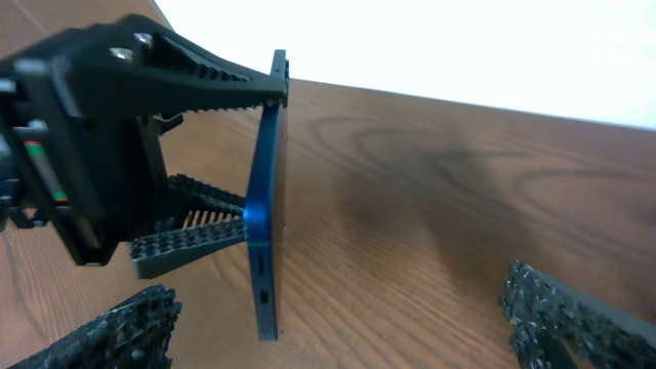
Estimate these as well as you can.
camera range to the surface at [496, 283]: 0.279 metres
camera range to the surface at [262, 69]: 0.687 metres
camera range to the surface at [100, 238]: 0.163 metres
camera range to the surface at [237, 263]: 0.386 metres
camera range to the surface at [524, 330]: 0.084 metres
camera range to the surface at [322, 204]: 0.404 metres
